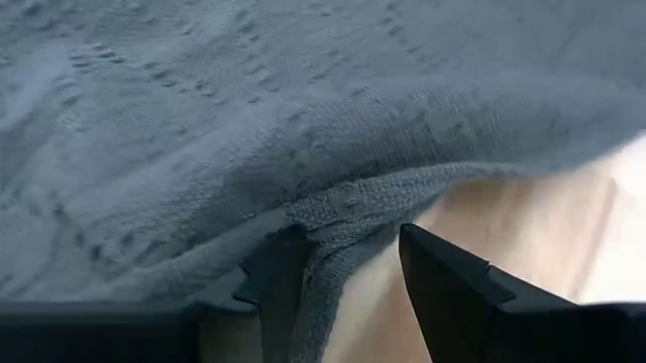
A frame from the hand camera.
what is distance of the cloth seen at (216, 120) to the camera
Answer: approx. 4.7 inches
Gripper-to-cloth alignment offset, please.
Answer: left 2.0 inches; up 1.4 inches
